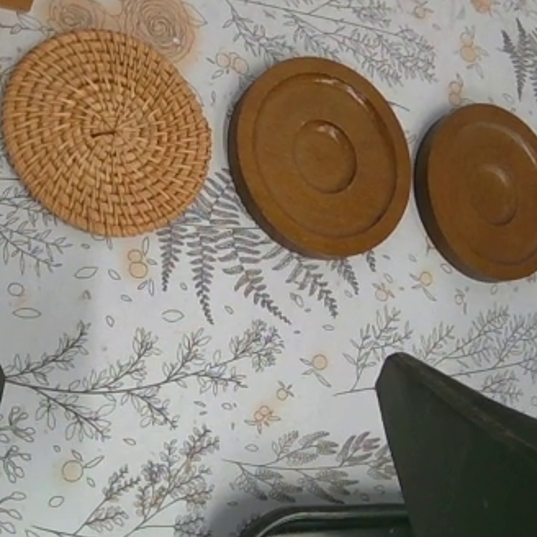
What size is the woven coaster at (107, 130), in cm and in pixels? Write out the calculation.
Physical size ~ 9.8 cm
Edge pixels: (39, 45), (171, 220)
Size in pixels = sqrt((171 - 39)**2 + (220 - 45)**2) = 219 px
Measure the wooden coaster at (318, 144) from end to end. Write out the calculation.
Physical size ~ 10.6 cm
Edge pixels: (273, 68), (364, 249)
Size in pixels = sqrt((364 - 273)**2 + (249 - 68)**2) = 203 px
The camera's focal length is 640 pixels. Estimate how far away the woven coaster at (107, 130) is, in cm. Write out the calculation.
Distance from the camera = focal length * physical size / size in pixels = 640 * 9.8 / 219 = 28.6 cm
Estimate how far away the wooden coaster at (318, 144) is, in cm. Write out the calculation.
Distance from the camera = focal length * physical size / size in pixels = 640 * 10.6 / 203 = 33.4 cm
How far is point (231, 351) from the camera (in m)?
0.309
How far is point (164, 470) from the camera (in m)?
0.287
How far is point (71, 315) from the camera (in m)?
0.280
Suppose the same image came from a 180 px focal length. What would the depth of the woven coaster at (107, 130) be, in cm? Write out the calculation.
Distance from the camera = focal length * physical size / size in pixels = 180 * 9.8 / 219 = 8.1 cm
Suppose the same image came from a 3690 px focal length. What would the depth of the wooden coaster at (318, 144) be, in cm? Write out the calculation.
Distance from the camera = focal length * physical size / size in pixels = 3690 * 10.6 / 203 = 192.7 cm
